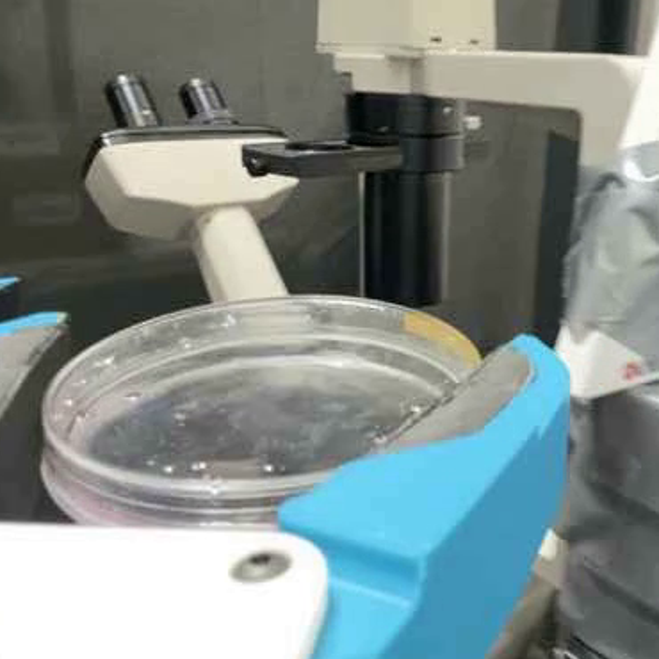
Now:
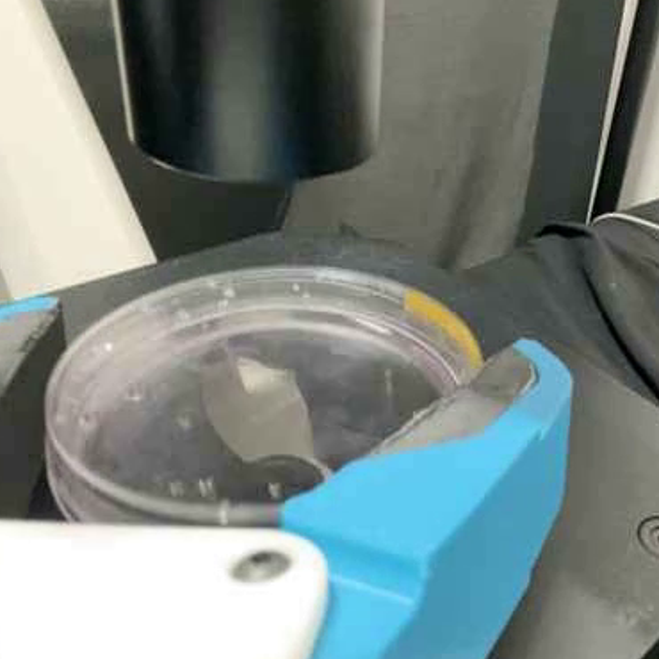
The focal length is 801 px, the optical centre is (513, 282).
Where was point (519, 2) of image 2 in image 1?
[511, 223]
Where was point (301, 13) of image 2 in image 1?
[422, 252]
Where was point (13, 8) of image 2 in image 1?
[262, 258]
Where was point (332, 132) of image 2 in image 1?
[430, 287]
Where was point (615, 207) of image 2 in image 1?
hidden
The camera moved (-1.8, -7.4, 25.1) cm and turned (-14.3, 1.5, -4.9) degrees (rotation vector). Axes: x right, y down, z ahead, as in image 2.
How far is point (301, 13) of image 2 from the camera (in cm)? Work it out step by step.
Same point in image 1: (422, 252)
Lens distortion: small
With the camera's turn undone = (422, 252) rotated by (14.3, -1.5, 4.9) degrees = (408, 36)
Parallax in x = 408 − 301 = 107 px
Pixels from centre = 408 − 513 = -105 px
Depth = (focal length × move right − pixels from centre × move ahead) ÷ parallax = (801 × (-1.8) − (-105) × 25.1) ÷ 107 = (-1441.8 − (-2635.5)) ÷ 107 = 1193.7 ÷ 107 = 11.2 cm
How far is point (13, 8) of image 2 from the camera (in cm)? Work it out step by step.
Same point in image 1: (262, 258)
Lens distortion: small
With the camera's turn undone = (262, 258) rotated by (14.3, -1.5, 4.9) degrees = (239, 27)
Parallax in x = 239 − 13 = 226 px
Pixels from centre = 239 − 513 = -274 px
Depth = (focal length × move right − pixels from centre × move ahead) ÷ parallax = (801 × (-1.8) − (-274) × 25.1) ÷ 226 = (-1441.8 − (-6877.4)) ÷ 226 = 5435.6 ÷ 226 = 24.1 cm
